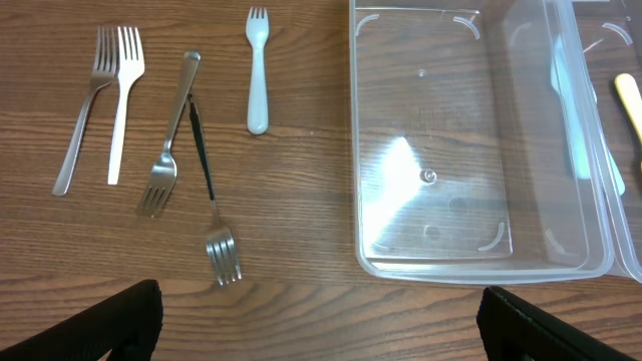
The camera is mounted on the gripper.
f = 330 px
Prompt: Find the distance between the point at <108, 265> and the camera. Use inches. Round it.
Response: Depth: 12 inches.

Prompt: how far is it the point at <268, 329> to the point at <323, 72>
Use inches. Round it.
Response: About 11 inches, straight-line.

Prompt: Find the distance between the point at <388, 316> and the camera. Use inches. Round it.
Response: Estimated at 12 inches.

